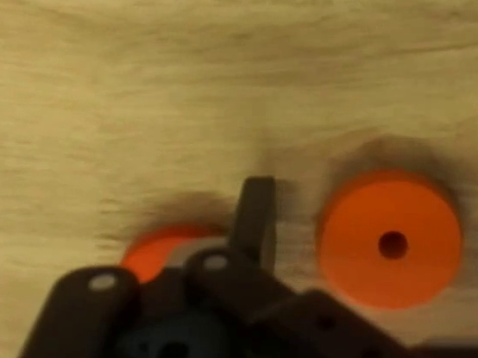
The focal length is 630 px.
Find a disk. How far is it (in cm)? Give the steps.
Pixel: (390, 279)
Edge pixels: (317, 238), (462, 238)
Size in the image = 462 - 317 = 145 px
True size ~ 3.6 cm
Depth = focal length * true size / size in the image = 630 * 3.6 / 145 = 15.6 cm
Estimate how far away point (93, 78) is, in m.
0.154
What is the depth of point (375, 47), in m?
0.153
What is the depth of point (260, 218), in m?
0.133
